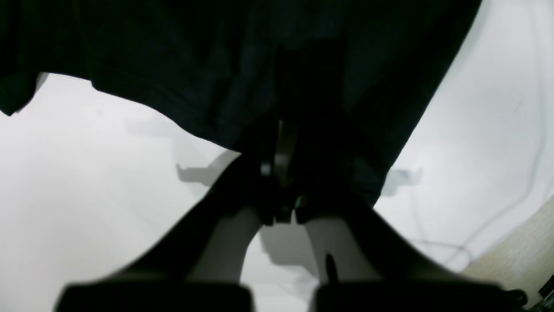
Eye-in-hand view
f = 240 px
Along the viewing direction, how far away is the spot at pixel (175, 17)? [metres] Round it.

0.13 metres

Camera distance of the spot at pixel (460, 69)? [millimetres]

151 millimetres

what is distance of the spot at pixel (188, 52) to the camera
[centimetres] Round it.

14 centimetres

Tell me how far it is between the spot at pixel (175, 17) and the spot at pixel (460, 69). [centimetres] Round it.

18 centimetres

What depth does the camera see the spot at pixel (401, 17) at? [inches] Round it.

5 inches

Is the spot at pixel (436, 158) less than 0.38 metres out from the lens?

Yes

